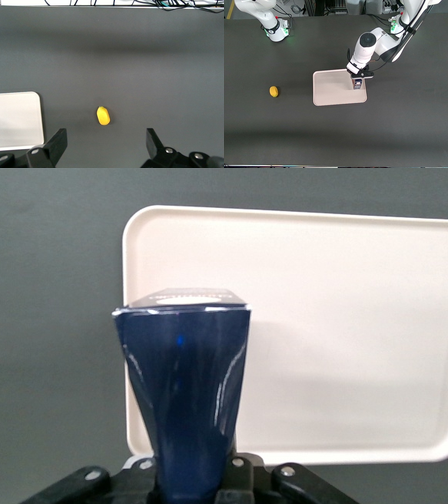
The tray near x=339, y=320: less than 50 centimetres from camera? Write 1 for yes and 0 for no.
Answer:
1
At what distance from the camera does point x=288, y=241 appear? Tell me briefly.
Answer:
Around 30.2 centimetres.
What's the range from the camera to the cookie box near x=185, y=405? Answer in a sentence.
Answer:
The camera is 9.6 centimetres from the cookie box near x=185, y=405.
